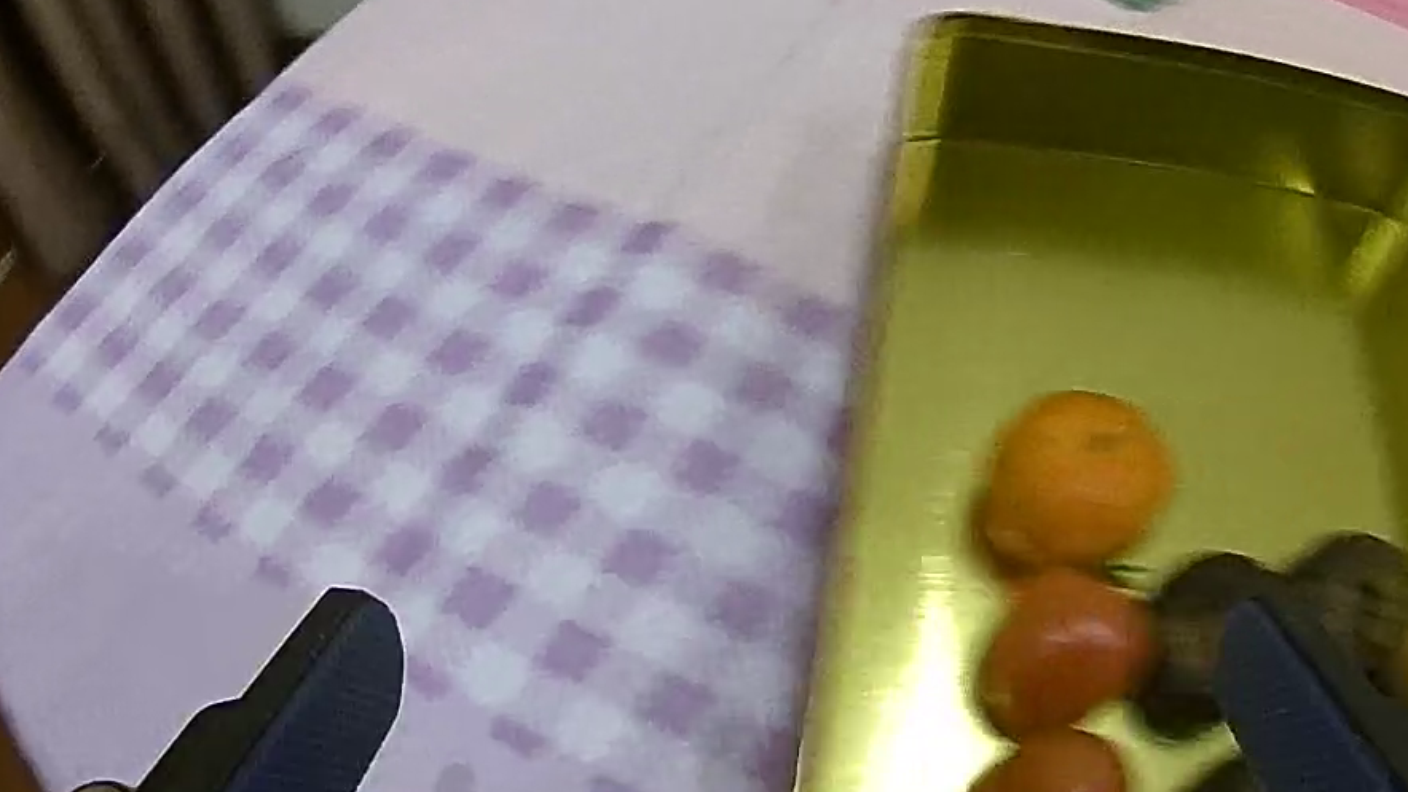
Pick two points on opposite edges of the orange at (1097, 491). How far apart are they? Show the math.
True span ≈ 3.7 cm
Edge pixels: (992, 463), (1160, 509)
Span in the image = √((1160 - 992)² + (509 - 463)²) = 174 px
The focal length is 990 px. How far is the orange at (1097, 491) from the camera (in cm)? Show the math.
Distance from the camera = focal length × true span / span in the image = 990 × 3.7 / 174 = 21.1 cm
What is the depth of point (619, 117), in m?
0.300
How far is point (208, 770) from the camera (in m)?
0.068
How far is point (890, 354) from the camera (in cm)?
24.7
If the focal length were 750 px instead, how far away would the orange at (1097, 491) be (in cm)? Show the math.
Distance from the camera = focal length × true span / span in the image = 750 × 3.7 / 174 = 15.9 cm
